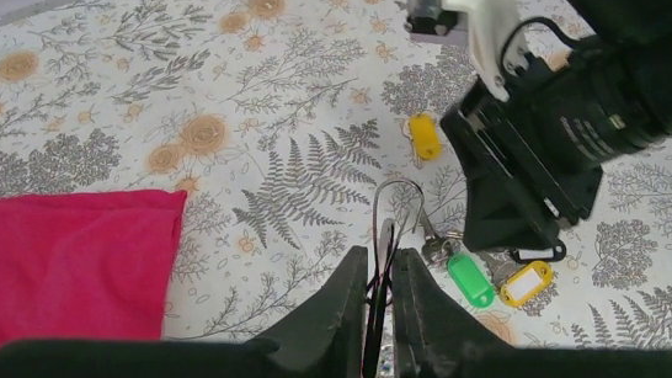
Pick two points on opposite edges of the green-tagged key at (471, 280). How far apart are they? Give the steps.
Real size ≈ 4.8 cm
Edge pixels: (454, 256), (489, 306)
Size in pixels = √((489 − 454)² + (306 − 256)²) = 61 px
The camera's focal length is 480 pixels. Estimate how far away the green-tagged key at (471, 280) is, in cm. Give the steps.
Depth = focal length × real size ÷ size in pixels = 480 × 4.8 ÷ 61 = 37.8 cm
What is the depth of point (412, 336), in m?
0.081
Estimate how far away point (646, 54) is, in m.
0.206
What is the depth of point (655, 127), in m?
0.221
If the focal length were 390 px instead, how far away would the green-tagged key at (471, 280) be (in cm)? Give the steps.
Depth = focal length × real size ÷ size in pixels = 390 × 4.8 ÷ 61 = 30.7 cm
